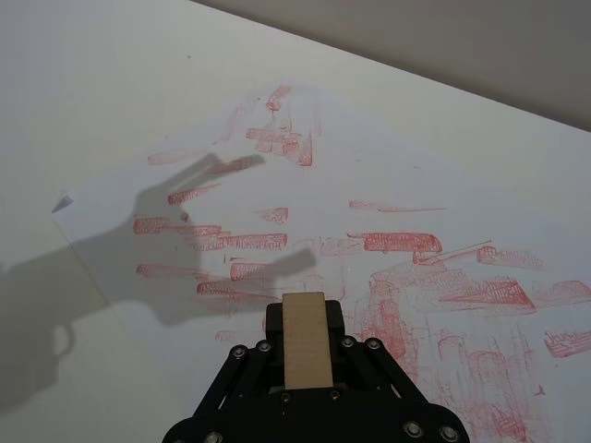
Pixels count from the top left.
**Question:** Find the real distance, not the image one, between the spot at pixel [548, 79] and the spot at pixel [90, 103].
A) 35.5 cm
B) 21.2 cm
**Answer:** A

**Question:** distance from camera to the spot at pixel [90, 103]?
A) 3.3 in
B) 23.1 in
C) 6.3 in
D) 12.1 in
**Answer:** D

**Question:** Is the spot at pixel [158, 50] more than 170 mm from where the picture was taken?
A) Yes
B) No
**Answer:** A

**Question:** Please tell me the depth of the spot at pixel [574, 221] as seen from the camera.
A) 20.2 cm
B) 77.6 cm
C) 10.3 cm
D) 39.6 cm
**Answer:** A

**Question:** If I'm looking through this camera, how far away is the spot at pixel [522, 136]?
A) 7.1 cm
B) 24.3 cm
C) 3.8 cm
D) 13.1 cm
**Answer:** B

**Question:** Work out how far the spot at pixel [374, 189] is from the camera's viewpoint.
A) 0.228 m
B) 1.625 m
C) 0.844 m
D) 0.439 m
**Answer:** A

